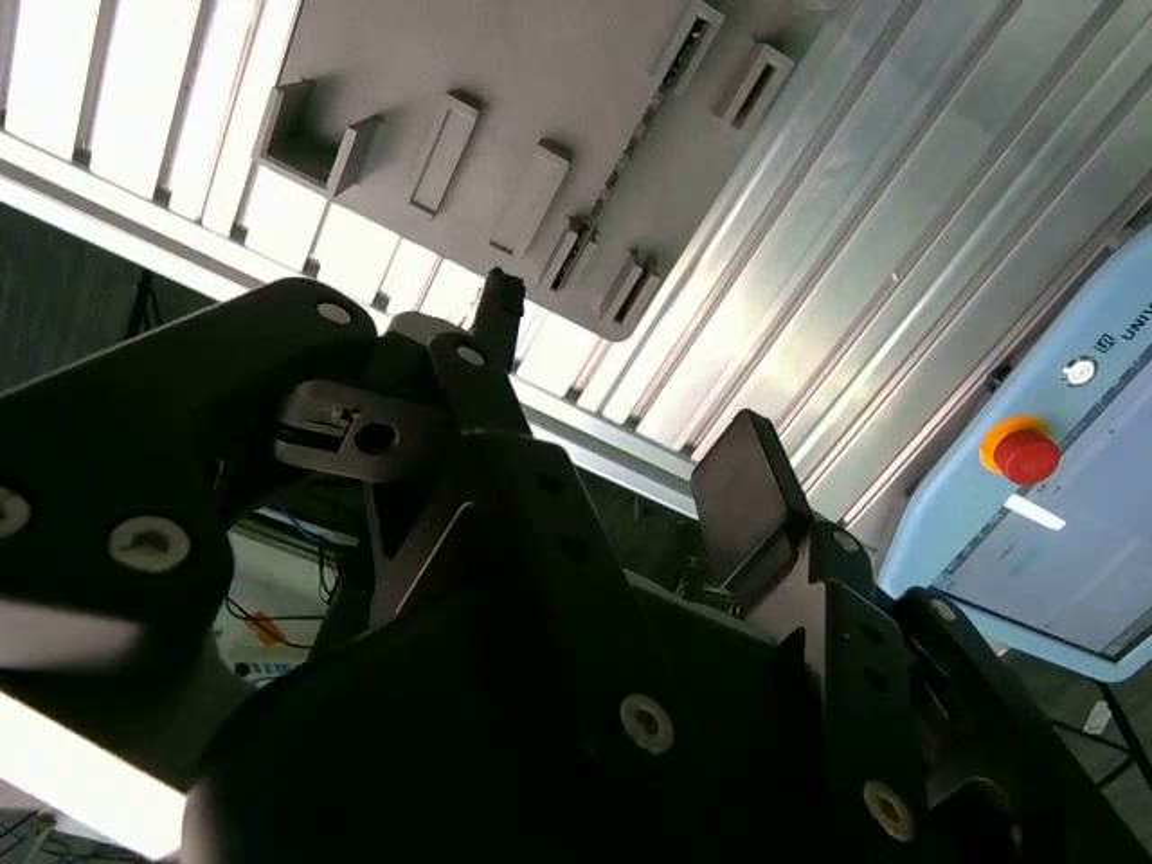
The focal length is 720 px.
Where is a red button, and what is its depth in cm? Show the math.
Pixel: (1026, 454)
Edge pixels: (1005, 436), (1047, 478)
Size in pixels = sqrt((1047 - 1005)^2 + (478 - 436)^2) = 59 px
Actual size ≈ 3.0 cm
Distance from the camera = focal length * actual size / size in pixels = 720 * 3.0 / 59 = 36.6 cm
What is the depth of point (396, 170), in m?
0.348
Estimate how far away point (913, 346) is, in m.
0.399
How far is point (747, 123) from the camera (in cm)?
31.7
